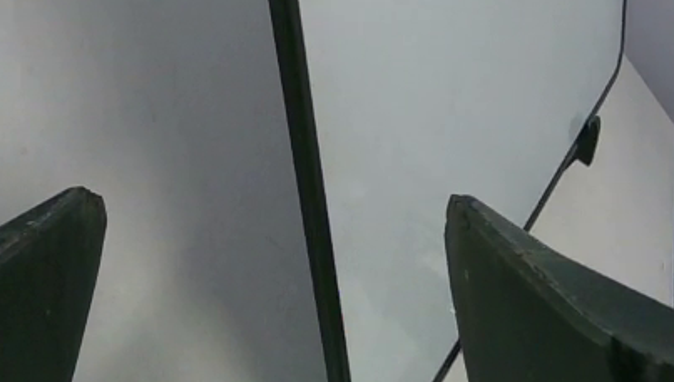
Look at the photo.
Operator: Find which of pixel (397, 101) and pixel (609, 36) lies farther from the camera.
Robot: pixel (609, 36)
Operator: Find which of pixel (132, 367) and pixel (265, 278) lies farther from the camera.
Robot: pixel (265, 278)
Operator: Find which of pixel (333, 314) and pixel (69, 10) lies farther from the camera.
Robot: pixel (69, 10)
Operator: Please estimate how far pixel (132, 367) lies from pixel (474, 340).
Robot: 13.9 centimeters
